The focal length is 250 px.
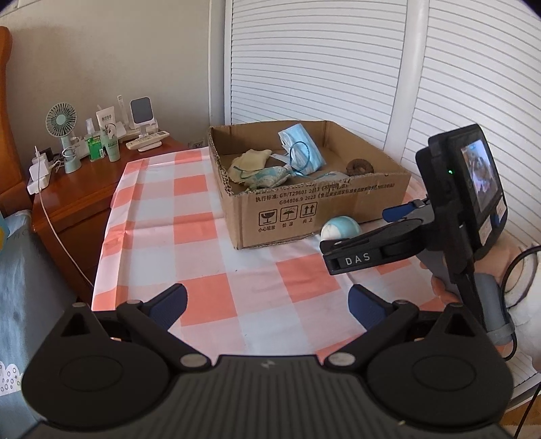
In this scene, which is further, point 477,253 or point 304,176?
point 304,176

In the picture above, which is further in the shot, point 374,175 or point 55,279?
point 55,279

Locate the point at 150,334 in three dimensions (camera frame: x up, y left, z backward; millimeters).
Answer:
(-35, 38, -70)

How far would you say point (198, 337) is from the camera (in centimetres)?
20.8

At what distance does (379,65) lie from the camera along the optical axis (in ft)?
1.56

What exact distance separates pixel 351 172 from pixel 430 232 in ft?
0.84

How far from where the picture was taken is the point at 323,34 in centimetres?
53.8

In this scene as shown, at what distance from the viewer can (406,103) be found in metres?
0.45

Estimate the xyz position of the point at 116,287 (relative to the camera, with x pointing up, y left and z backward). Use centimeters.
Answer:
(-6.6, 16.5, -23.4)

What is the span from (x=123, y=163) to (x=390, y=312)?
69.7cm

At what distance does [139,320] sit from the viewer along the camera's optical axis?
77 millimetres

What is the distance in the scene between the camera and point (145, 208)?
0.34 metres

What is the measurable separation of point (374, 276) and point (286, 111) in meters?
0.68

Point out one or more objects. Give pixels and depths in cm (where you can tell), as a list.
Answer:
- brown knitted ring (360, 167)
- cardboard box (304, 203): 27.3 cm
- wooden nightstand (78, 199): 46.3 cm
- blue face mask (299, 149): 39.7 cm
- round blue-and-white toy (340, 228): 26.6 cm
- patterned pouch (267, 177): 33.0 cm

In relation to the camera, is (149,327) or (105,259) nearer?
(149,327)

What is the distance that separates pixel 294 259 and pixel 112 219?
0.28m

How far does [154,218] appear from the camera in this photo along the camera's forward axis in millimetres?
329

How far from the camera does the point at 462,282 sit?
0.13m
